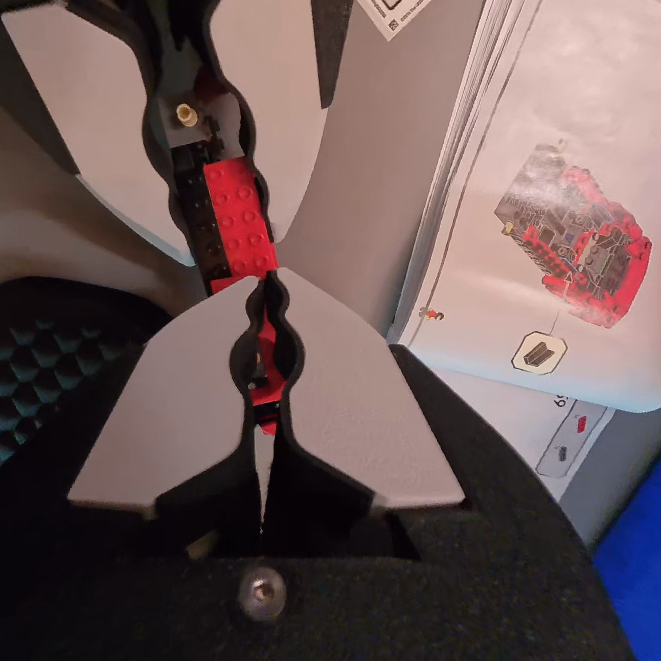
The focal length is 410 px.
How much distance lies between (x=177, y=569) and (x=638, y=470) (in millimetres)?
288

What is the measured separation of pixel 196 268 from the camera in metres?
0.205

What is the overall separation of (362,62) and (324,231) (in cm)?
7.4

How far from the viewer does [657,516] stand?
0.248 m

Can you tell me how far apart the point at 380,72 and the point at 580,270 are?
4.95 inches

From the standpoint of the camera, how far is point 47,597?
0.154 feet

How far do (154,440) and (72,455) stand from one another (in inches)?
0.54

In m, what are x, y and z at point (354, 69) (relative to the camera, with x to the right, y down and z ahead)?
(0.009, -0.114, 0.177)

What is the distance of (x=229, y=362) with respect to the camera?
0.090 meters

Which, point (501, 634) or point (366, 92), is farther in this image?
point (366, 92)

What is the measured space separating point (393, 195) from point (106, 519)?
179 millimetres

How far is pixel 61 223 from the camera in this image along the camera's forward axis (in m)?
0.191

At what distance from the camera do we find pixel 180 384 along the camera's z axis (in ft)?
0.268

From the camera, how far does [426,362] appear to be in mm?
217

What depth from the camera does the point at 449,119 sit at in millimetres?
188

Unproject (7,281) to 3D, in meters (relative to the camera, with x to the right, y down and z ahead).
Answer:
(-0.170, -0.026, 0.192)

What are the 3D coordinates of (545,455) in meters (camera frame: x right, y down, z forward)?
(0.118, 0.069, 0.258)

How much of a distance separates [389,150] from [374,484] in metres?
0.163

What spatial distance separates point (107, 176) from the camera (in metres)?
0.111
